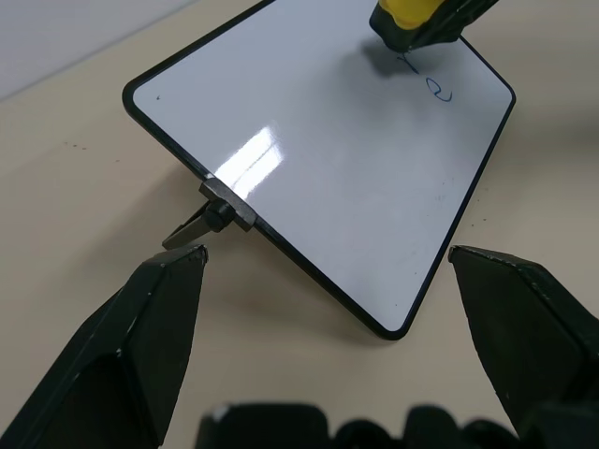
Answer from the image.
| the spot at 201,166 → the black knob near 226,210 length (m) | 0.03 |
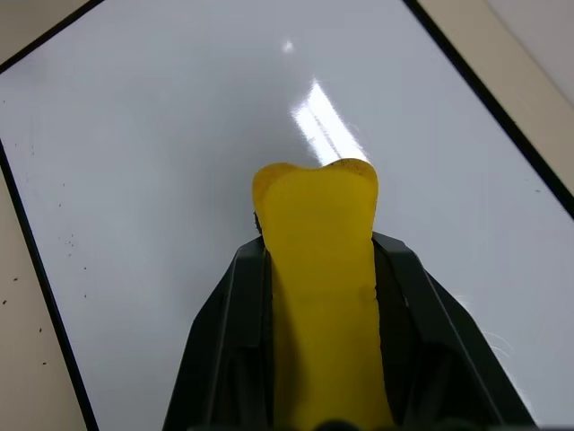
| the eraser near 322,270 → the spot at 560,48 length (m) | 0.14 |
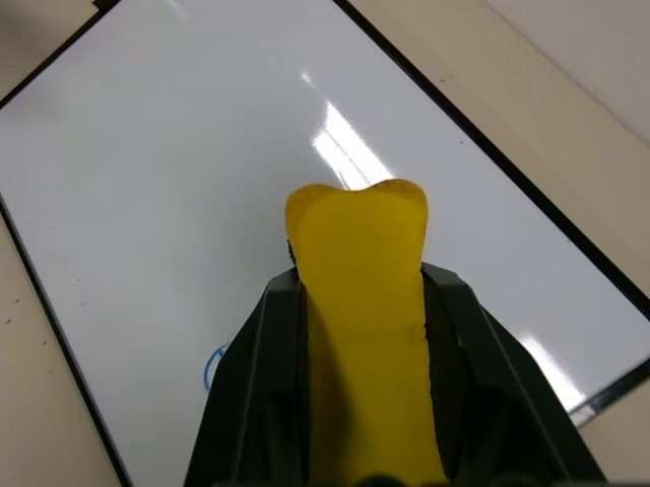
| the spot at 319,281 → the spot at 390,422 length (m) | 0.03 |
